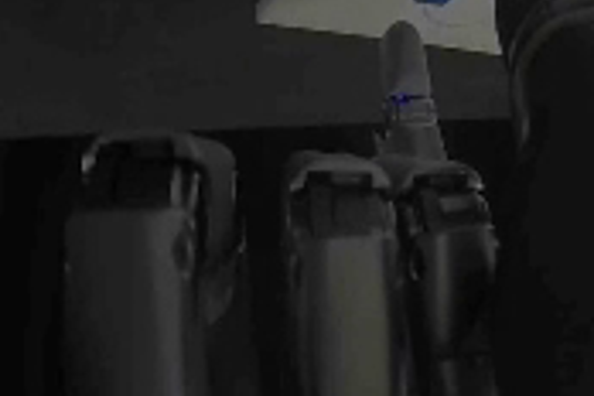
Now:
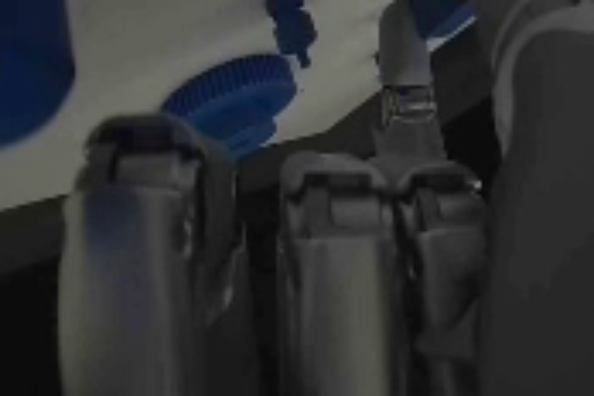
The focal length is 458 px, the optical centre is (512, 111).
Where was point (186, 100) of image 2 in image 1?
out of view
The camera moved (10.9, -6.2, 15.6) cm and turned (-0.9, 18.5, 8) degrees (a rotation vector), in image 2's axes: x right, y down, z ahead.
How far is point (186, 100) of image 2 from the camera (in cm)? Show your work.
Match in image 1: out of view, so can't triangulate
Estimated depth: about 14.8 cm
